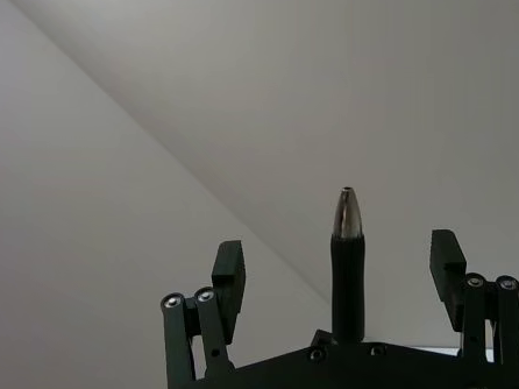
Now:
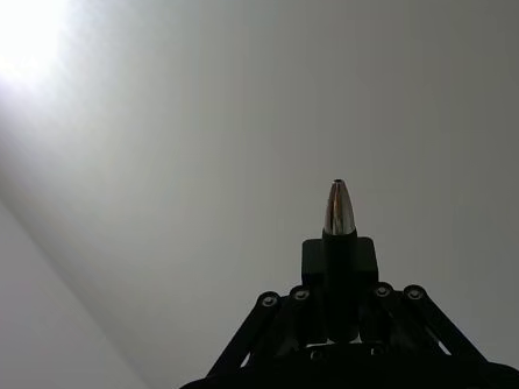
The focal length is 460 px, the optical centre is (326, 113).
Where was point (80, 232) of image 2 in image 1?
[79, 11]
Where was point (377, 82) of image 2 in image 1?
out of view
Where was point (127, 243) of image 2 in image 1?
[127, 16]
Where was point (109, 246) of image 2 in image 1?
[111, 22]
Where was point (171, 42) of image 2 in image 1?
out of view
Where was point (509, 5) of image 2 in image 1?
out of view
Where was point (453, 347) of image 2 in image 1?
on the gripper
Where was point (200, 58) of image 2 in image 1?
out of view
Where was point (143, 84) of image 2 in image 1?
out of view
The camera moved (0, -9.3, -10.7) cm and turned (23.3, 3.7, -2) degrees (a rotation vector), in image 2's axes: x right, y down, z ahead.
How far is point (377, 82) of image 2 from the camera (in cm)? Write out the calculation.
Match in image 1: out of view, so can't triangulate
Depth by eye: about 35.8 cm
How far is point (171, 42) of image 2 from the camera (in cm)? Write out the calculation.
Match in image 1: out of view, so can't triangulate
Depth by eye: about 48.3 cm
